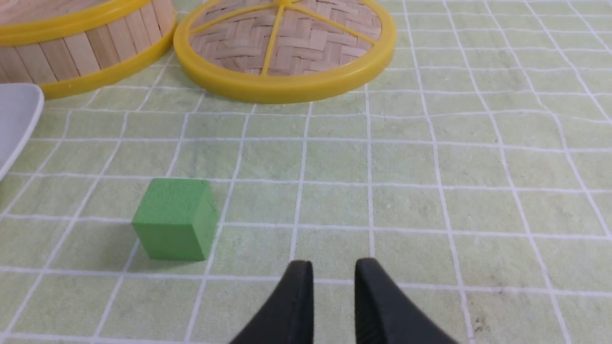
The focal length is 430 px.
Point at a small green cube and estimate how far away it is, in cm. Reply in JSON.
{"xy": [174, 218], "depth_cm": 23.6}
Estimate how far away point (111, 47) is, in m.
0.383
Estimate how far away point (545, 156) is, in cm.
31.4
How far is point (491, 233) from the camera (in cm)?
26.6
